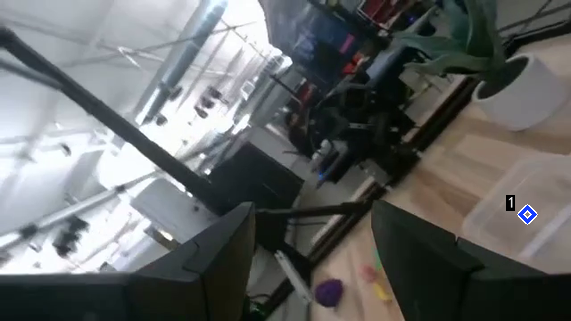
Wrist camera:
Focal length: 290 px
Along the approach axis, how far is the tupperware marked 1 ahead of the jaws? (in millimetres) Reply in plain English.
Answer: 203 mm more.
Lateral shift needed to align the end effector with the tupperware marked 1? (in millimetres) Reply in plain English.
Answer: 276 mm to the right or so.
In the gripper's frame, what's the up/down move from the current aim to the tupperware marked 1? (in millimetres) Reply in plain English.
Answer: A correction of 122 mm down.
